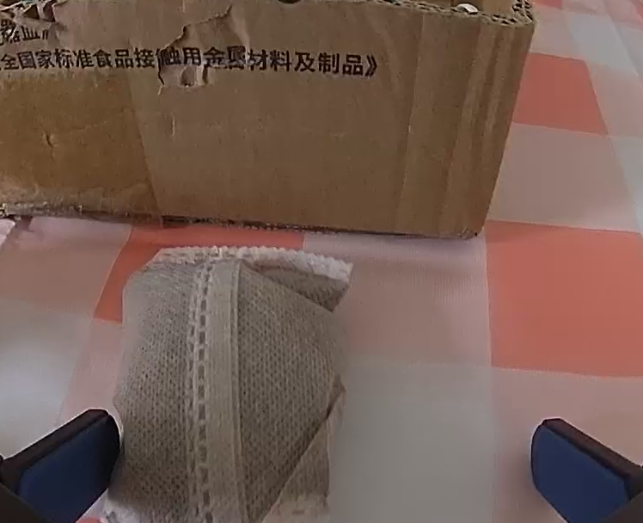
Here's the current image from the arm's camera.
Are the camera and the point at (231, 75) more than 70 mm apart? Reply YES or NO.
YES
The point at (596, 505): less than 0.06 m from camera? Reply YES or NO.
NO
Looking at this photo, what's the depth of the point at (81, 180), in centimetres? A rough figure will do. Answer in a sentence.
The point at (81, 180) lies at roughly 18 cm from the camera.
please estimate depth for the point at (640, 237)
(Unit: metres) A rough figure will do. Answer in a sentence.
Measured from the camera, the point at (640, 237) is 0.19 m away.
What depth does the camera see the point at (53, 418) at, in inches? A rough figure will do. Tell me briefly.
The depth of the point at (53, 418) is 6 in.
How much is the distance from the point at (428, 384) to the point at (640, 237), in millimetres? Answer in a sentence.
The segment joining the point at (428, 384) and the point at (640, 237) has a length of 94 mm.
